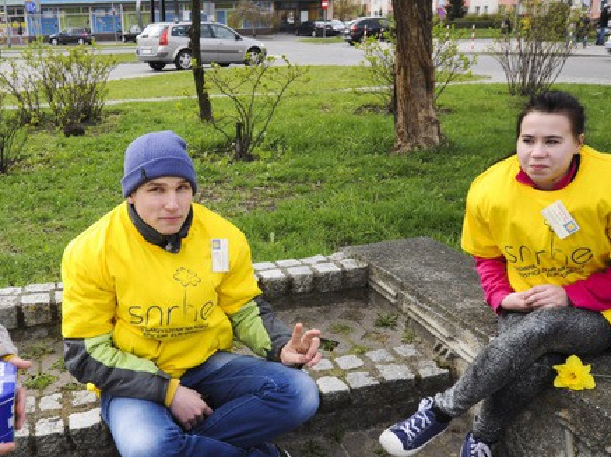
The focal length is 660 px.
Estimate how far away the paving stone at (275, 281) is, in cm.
402.0
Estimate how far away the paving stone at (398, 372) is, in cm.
320.9
